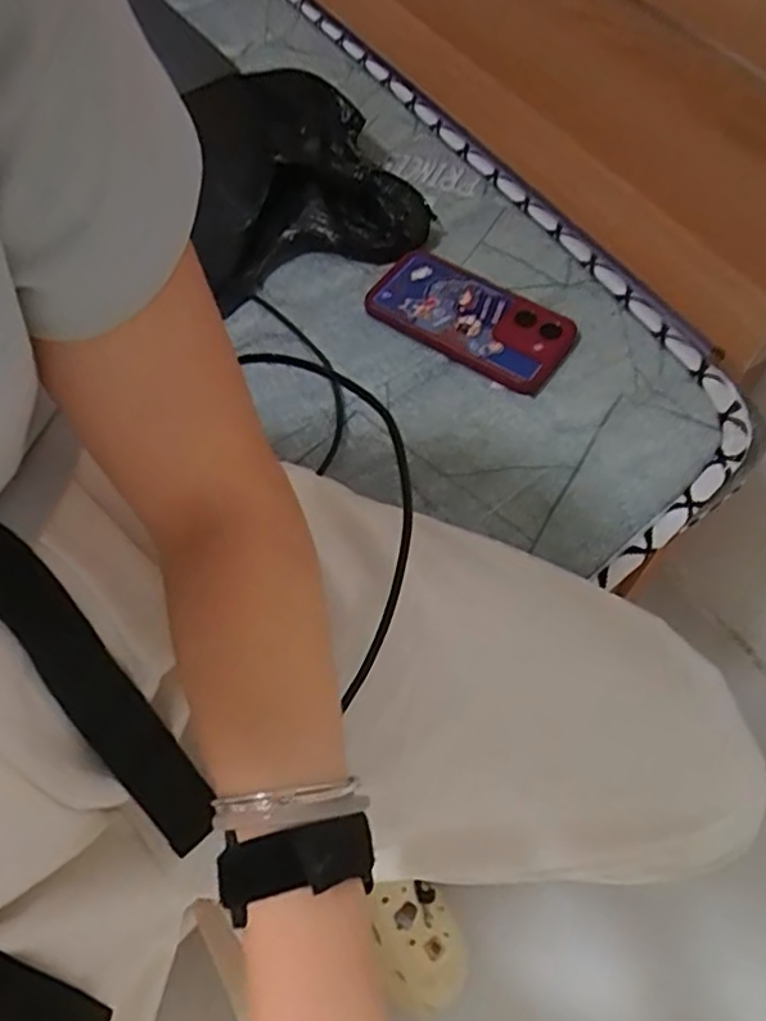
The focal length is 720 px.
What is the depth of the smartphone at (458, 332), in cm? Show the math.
Edge pixels: (383, 275), (561, 365)
Actual size across the view: about 16.3 cm
Apparent size = sqrt((561 - 383)^2 + (365 - 275)^2) = 199 px
Depth = focal length * actual size / apparent size = 720 * 16.3 / 199 = 59.0 cm
